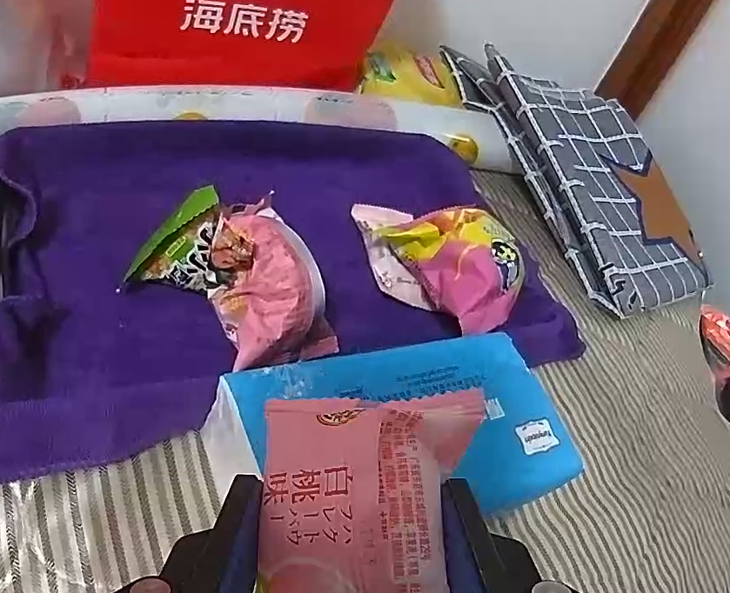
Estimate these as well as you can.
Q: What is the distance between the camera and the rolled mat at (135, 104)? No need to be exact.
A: Along the camera's viewing axis, the rolled mat at (135, 104) is 0.32 m out.
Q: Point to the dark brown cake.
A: I can't see the dark brown cake here.
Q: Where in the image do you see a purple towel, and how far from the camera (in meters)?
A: (132, 363), 0.24 m
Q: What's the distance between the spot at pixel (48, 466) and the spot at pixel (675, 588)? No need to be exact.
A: The distance of the spot at pixel (48, 466) from the spot at pixel (675, 588) is about 0.37 m.
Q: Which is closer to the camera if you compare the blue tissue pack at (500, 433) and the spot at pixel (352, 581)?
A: Comparing the blue tissue pack at (500, 433) with the spot at pixel (352, 581), the nearer to the camera is the spot at pixel (352, 581).
